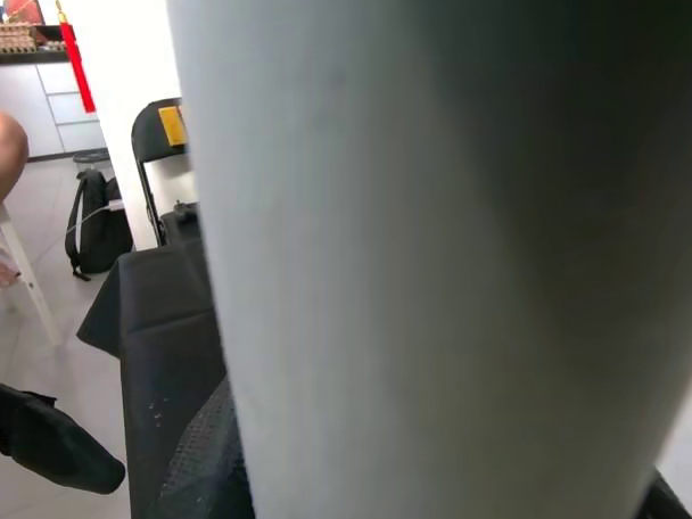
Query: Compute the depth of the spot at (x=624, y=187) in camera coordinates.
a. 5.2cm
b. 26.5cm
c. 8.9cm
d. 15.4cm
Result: a
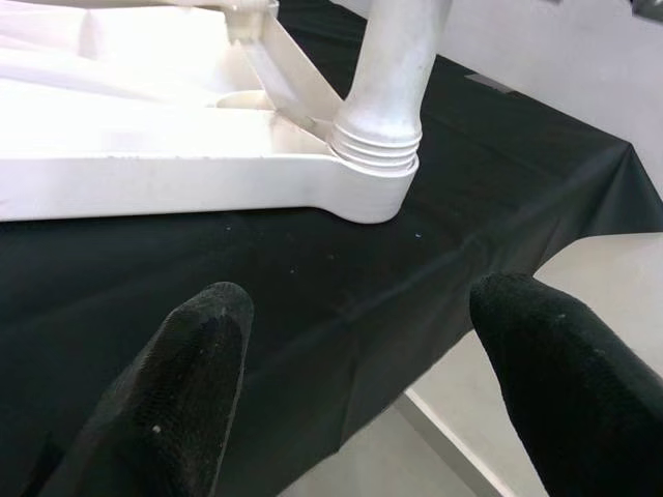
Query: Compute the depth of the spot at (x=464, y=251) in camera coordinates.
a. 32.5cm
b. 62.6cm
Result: a
